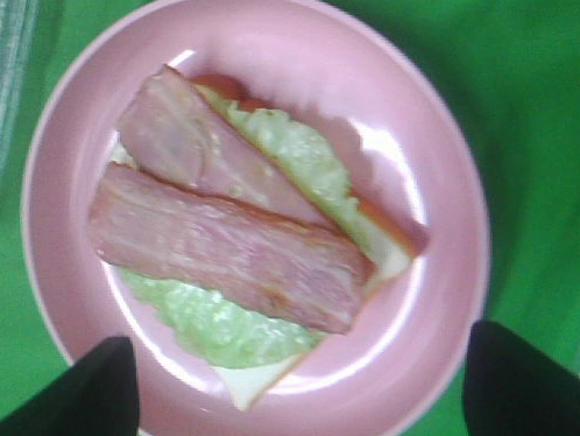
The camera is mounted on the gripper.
Looking through the camera, pixel (x=157, y=241) is about 25 cm away.
Pixel (x=124, y=46) is at a depth of 25 cm.
Along the camera's viewing axis, pixel (x=429, y=96) is 21 cm out.
As far as I can tell, pixel (x=290, y=261) is 23 cm from the camera.
As far as I can tell, pixel (x=412, y=187) is 24 cm from the camera.
Seen from the camera, pixel (x=311, y=188) lies at a depth of 23 cm.
